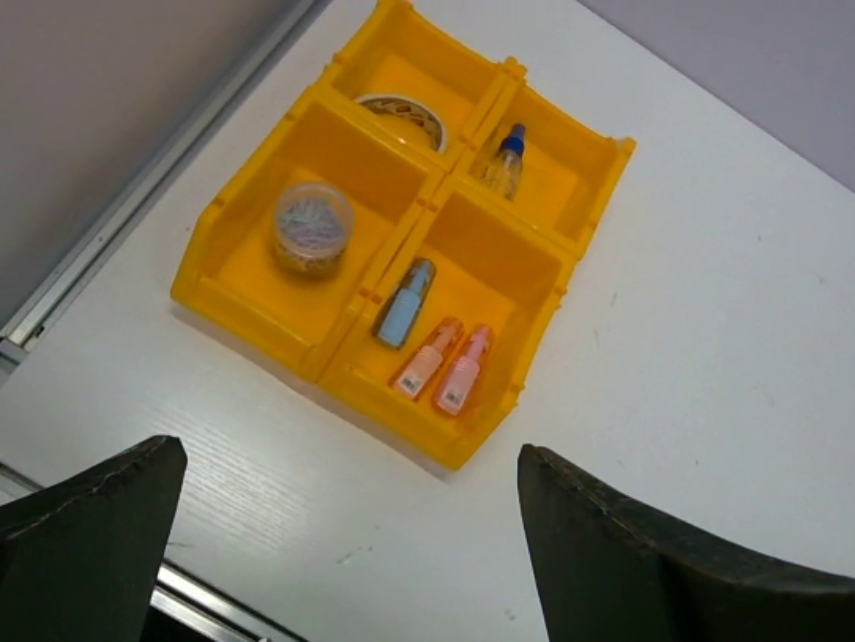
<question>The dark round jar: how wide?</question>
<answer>5.7 cm</answer>
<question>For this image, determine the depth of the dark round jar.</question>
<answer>44.9 cm</answer>
